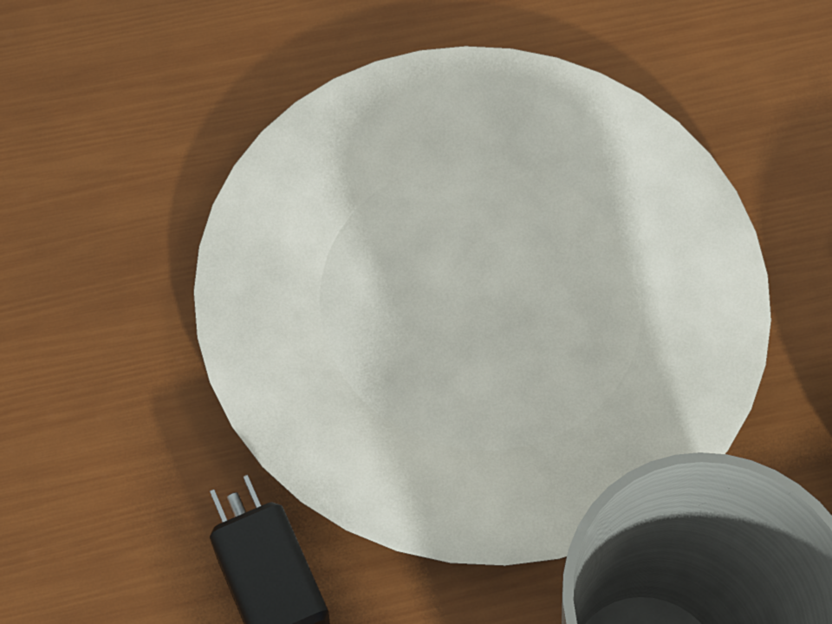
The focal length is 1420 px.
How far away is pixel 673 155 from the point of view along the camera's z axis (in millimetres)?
578

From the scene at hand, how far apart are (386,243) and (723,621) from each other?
19.6 centimetres

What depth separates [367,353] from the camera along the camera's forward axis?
0.548m

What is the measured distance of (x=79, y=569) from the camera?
51.2 centimetres

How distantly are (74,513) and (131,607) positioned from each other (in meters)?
0.042

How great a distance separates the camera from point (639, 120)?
58.4cm

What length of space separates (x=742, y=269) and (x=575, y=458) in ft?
0.338

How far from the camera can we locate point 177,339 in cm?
55.2

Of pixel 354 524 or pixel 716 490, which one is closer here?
pixel 716 490

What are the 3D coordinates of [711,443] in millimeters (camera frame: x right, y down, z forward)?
(109, 49, 524)

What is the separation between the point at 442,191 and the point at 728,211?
115mm

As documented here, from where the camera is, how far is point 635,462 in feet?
1.718

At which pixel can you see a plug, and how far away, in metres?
[265,564], 0.477 metres

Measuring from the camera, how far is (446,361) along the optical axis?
548 millimetres

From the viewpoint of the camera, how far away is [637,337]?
55.5cm

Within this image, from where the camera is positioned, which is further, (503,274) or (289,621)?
(503,274)

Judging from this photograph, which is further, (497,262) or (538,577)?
(497,262)

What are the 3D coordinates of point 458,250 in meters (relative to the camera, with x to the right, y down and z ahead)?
(0.017, -0.025, 0.569)
